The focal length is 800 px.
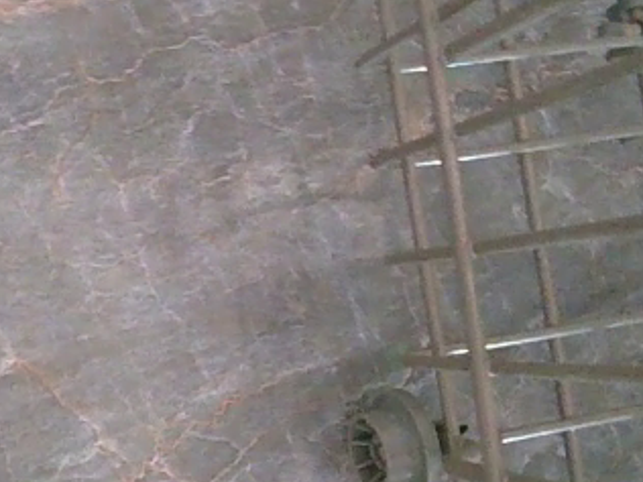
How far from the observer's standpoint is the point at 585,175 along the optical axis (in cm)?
32.5

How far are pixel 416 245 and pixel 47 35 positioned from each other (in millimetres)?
139

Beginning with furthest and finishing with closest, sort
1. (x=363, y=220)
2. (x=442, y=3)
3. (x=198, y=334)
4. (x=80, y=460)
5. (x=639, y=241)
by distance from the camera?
(x=639, y=241)
(x=442, y=3)
(x=363, y=220)
(x=198, y=334)
(x=80, y=460)

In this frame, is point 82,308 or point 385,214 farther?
point 385,214

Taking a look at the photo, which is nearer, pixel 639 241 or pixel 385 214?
pixel 385 214

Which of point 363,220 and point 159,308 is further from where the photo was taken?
point 363,220

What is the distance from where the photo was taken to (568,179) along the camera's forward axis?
321 millimetres

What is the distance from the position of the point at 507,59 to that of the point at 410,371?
4.78 inches

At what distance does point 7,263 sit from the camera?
224mm

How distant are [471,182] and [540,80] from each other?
0.054m

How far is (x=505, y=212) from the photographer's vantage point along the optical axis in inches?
12.03

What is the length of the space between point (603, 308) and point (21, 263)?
0.717ft

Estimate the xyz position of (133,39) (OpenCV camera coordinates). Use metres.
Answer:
(-0.059, -0.063, 0.250)

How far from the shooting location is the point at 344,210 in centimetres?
27.6

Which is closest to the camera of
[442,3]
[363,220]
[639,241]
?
[363,220]

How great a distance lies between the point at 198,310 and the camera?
0.248 m

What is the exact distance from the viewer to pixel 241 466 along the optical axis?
0.815 feet

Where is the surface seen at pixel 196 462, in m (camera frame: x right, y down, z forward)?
(-0.039, 0.069, 0.242)

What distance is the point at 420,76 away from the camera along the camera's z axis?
0.970 ft

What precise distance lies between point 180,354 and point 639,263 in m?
0.192

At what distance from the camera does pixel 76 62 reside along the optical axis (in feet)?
0.790

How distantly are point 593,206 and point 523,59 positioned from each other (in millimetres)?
63

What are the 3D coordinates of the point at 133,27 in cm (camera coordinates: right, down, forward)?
(-5.9, -6.7, 25.0)
